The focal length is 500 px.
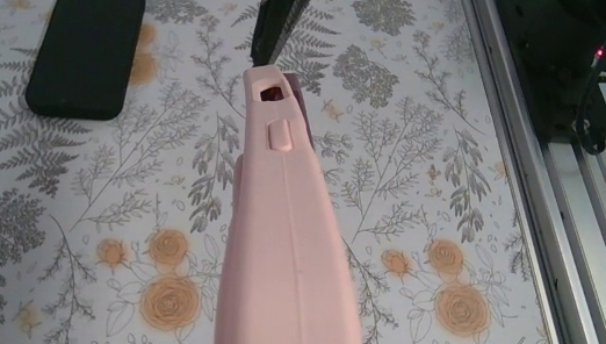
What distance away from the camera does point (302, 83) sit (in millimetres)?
451

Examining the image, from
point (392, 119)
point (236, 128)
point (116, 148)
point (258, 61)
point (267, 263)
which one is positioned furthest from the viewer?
point (392, 119)

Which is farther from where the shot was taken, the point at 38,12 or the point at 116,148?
the point at 38,12

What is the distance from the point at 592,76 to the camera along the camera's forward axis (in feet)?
1.54

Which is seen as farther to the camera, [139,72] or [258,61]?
[139,72]

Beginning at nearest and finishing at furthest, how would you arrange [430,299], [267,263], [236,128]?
[267,263], [430,299], [236,128]

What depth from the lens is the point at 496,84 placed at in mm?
482

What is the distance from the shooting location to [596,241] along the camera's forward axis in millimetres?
398

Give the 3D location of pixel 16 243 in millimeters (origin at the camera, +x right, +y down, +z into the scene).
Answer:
(-199, 49, 336)

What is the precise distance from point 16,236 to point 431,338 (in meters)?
0.30

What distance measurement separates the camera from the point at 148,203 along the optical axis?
36.6 cm

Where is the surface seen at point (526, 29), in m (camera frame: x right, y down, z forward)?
(0.215, -0.136, 0.505)

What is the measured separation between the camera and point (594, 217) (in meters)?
0.41

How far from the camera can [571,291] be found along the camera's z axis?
0.37 m

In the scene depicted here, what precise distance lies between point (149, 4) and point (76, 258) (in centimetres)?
26.1

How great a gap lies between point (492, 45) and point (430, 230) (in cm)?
22.4

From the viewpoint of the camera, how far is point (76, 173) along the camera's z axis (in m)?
0.37

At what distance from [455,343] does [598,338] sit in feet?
0.34

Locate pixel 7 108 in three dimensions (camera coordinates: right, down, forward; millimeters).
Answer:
(-237, -51, 395)

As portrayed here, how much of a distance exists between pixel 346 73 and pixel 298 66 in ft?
0.14

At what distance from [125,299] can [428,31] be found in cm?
37.6

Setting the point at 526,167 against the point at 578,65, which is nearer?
the point at 526,167

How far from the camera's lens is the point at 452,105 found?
46.1cm
